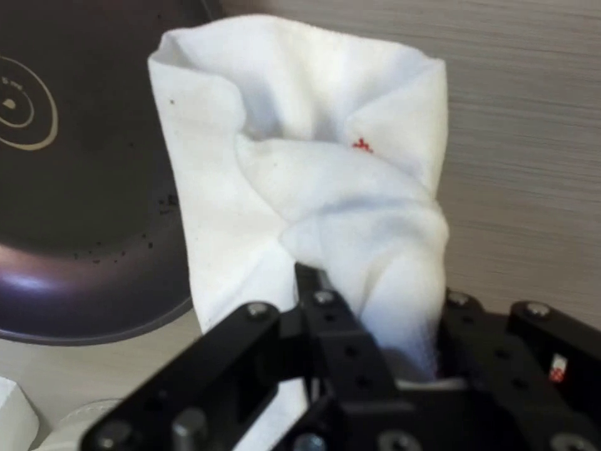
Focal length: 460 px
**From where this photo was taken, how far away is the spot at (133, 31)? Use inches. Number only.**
9.3

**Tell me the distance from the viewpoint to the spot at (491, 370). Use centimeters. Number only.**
9.6

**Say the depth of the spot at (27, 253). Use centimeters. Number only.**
32.9

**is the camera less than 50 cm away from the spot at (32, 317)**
yes

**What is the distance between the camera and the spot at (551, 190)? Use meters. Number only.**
0.274

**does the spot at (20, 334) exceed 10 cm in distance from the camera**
yes

